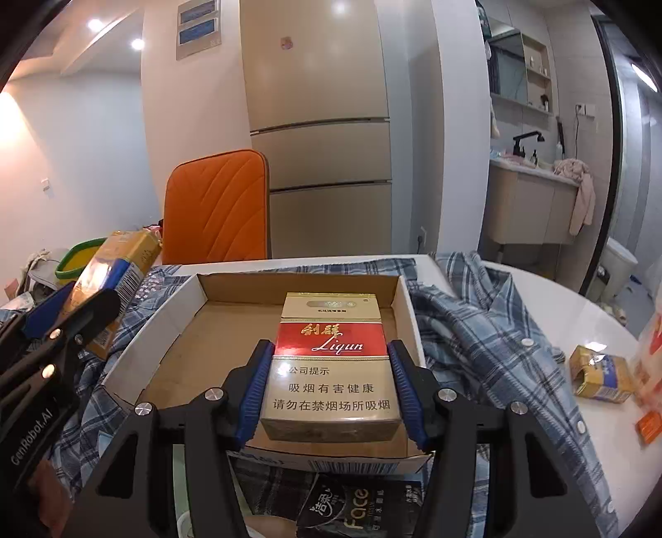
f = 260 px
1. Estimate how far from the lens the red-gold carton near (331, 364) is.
10.8 cm
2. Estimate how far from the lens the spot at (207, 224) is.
47.2 cm
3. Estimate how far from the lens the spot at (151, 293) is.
32.3 cm
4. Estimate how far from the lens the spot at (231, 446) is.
6.0 cm
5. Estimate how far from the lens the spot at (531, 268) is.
159.0 cm
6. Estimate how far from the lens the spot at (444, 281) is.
31.9 cm
